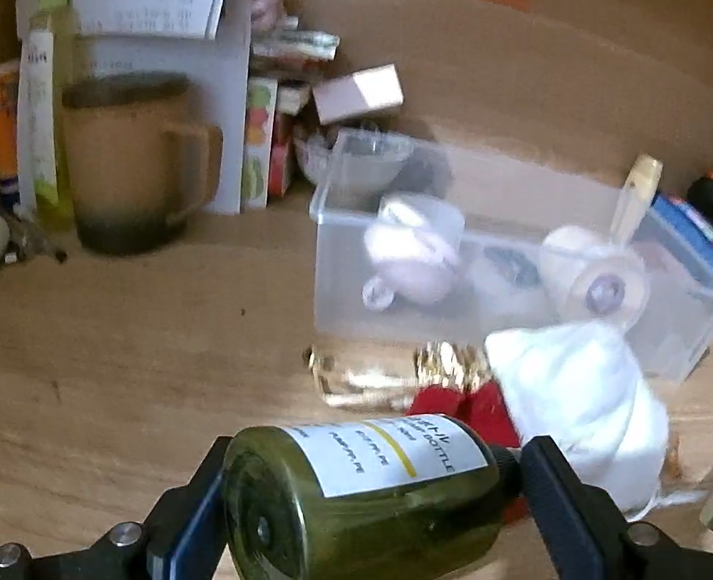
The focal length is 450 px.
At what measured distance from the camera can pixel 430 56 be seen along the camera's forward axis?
39.8 centimetres

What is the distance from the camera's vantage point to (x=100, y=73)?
0.29 m

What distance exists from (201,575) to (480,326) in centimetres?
19.7

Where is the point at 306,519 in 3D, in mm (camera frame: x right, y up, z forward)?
(-8, -37, 66)

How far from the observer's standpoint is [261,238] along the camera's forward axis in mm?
328

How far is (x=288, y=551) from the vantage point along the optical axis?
0.07m

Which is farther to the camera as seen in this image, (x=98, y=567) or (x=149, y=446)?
(x=149, y=446)

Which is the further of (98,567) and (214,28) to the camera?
(214,28)

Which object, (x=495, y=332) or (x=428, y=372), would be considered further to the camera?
(x=495, y=332)

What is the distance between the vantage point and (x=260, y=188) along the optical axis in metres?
0.36

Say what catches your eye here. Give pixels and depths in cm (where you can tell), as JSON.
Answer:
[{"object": "brown mug", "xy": [123, 168], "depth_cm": 24.8}, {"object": "green glass bottle", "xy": [365, 520]}, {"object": "wooden desk", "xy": [94, 366], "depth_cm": 20.1}]

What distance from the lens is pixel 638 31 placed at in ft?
1.17

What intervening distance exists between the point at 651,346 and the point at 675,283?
0.05 metres

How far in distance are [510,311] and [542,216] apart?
168 millimetres

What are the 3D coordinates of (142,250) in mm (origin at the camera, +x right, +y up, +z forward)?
(-149, 29, 289)

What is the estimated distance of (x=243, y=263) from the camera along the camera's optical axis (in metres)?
0.30

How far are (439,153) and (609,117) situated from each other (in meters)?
0.24

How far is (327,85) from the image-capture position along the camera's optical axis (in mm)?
353
